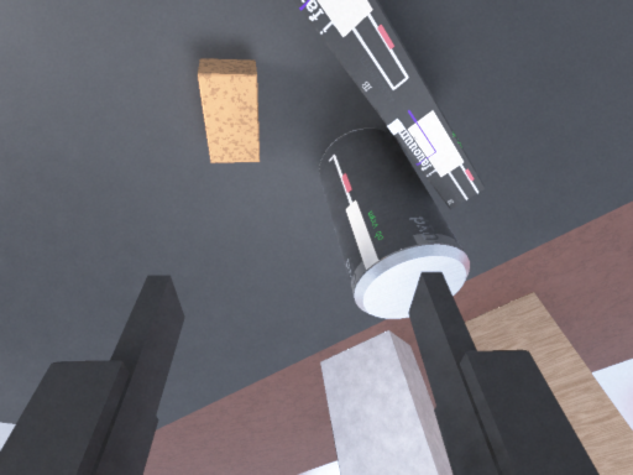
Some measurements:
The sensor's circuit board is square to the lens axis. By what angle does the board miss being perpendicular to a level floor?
About 43 deg.
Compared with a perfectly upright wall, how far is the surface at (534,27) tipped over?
About 90 deg.
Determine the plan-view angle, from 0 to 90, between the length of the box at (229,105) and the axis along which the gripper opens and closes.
About 87 deg.
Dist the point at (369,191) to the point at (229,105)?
About 9.5 centimetres.
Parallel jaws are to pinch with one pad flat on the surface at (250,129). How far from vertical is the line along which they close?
About 0 deg.
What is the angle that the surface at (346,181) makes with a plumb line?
About 0 deg.
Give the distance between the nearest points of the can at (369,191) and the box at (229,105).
About 4.8 centimetres.
